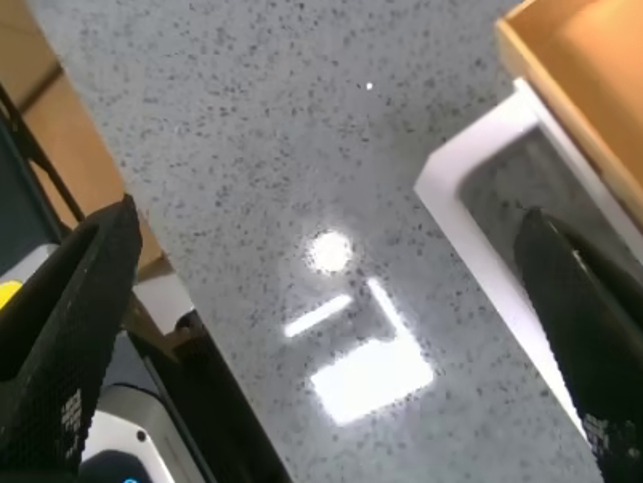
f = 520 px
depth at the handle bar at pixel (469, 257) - 8.3 in
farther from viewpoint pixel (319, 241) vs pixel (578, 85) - pixel (319, 241)
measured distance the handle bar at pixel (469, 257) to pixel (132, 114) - 8.2 in
